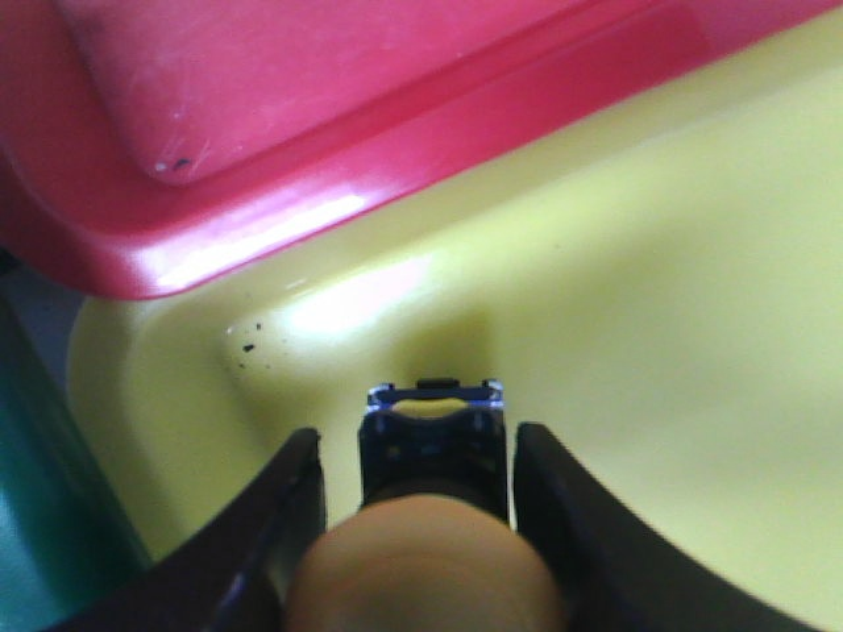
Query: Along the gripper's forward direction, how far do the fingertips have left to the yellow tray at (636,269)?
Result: Roughly 53 mm.
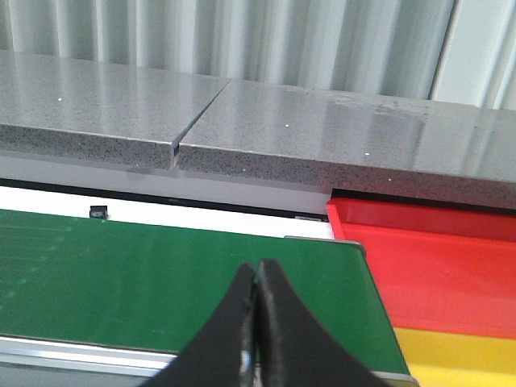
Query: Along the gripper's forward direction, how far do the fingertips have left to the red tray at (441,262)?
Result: Roughly 332 mm.
